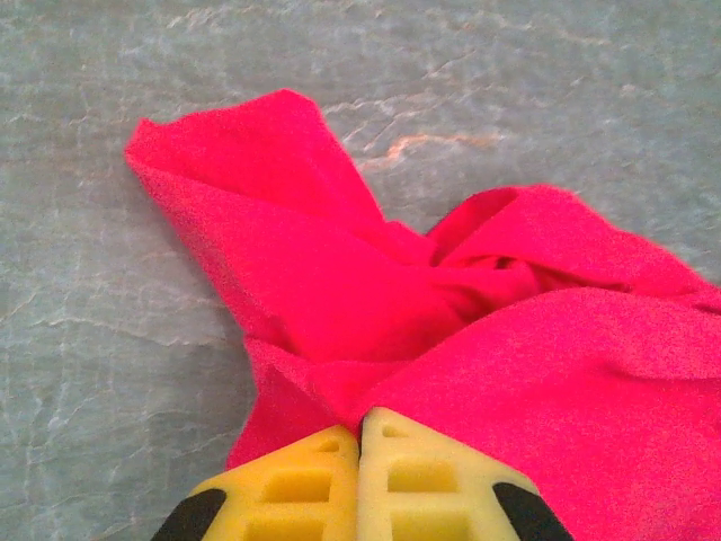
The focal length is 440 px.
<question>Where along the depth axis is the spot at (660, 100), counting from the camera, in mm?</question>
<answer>Around 360 mm.</answer>
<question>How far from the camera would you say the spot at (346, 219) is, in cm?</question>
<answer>Looks like 23.5 cm.</answer>
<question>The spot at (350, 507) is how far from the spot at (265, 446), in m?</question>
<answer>It comes to 0.145 m.</answer>
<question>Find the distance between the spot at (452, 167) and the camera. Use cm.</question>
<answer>It's 28.1 cm away.</answer>
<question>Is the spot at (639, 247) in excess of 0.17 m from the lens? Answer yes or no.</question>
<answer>Yes</answer>
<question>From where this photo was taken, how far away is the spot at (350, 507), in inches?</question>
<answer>The depth is 2.4 in.</answer>
